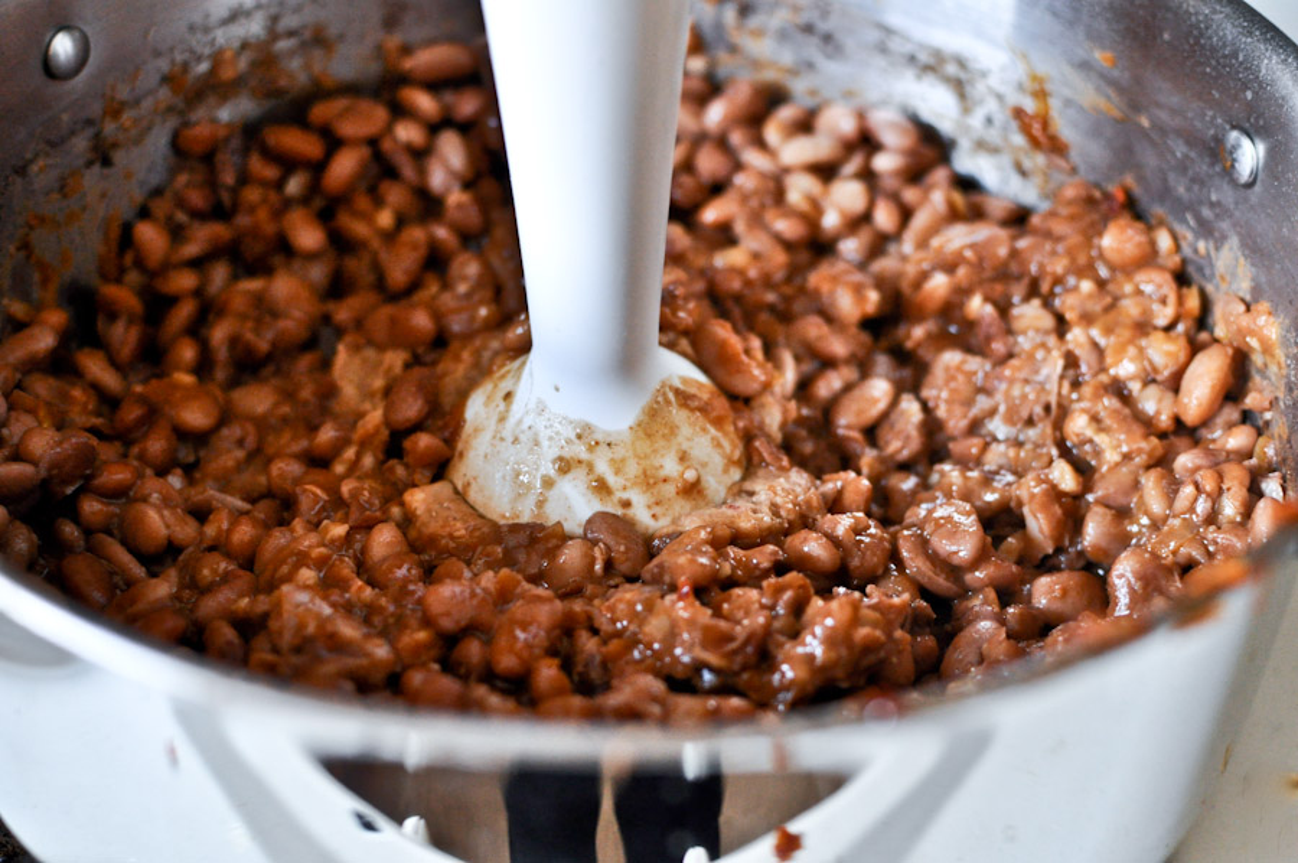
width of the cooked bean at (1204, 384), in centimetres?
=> 0.8 centimeters
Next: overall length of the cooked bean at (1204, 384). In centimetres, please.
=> 1.5 centimeters
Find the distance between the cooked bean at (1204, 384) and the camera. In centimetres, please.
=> 33.6 centimeters
